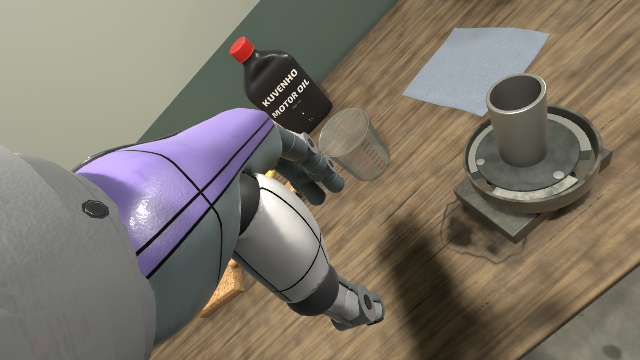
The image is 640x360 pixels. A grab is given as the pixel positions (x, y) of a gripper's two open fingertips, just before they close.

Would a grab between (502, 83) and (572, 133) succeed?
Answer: Yes

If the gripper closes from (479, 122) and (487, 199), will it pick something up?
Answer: No

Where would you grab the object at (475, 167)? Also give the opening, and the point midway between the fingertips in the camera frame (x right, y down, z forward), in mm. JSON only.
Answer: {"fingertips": [[468, 118], [568, 88]], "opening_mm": 76, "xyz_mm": [174, -67, 261]}

